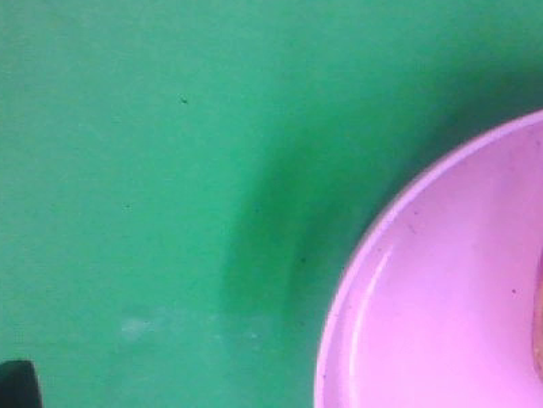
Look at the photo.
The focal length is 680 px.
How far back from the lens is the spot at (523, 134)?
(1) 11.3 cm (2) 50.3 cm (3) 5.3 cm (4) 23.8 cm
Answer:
4
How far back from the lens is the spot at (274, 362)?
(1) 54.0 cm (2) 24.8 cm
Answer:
2
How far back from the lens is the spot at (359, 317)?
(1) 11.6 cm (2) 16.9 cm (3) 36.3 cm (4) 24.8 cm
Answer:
4
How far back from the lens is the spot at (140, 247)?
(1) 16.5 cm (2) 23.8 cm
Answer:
2
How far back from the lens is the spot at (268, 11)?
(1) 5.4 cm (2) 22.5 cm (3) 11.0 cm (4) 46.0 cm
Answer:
2
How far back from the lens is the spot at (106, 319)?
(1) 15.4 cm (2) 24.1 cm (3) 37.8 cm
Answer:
2
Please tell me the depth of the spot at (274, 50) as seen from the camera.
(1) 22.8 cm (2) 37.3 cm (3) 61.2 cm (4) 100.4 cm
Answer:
1
